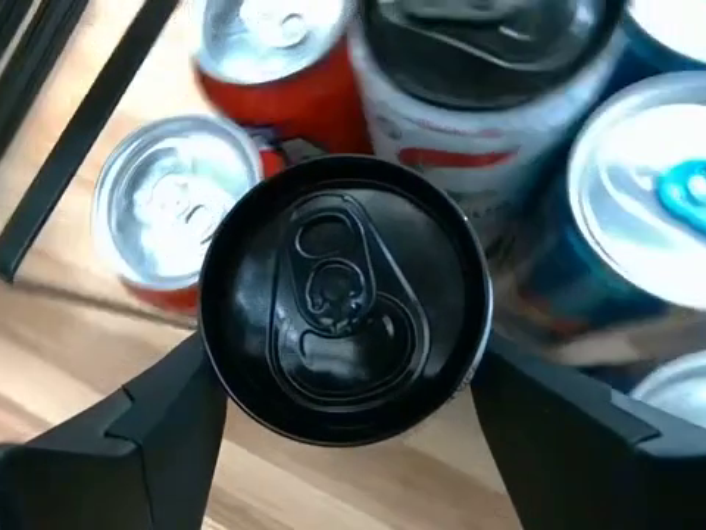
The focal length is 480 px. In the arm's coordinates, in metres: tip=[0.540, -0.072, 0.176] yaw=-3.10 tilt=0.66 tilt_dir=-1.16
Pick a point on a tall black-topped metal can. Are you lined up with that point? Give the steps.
Tall black-topped metal can: pixel (341, 299)
Spot straight below the gripper: (361, 345)
Offset right in the image ≈ 0.000 m
Offset up in the image ≈ 0.007 m
Image right, in the arm's axes = (cos(yaw), sin(yaw)) = (cos(-3.10), sin(-3.10)) = (-0.999, -0.042)
Image up, in the arm's axes = (-sin(yaw), cos(yaw)) = (0.042, -0.999)
Move = offset right × image right + offset up × image up = 0.000 × (-0.999, -0.042) + 0.007 × (0.042, -0.999) = (0.000, -0.007) m
Goal = tip + move = (0.540, -0.072) + (0.000, -0.007) = (0.540, -0.079) m
Distance to move = √(0.000² + (-0.007)²) = 0.007 m
Lined up (within 0.02 m)? 0.007 < 0.02, so yes
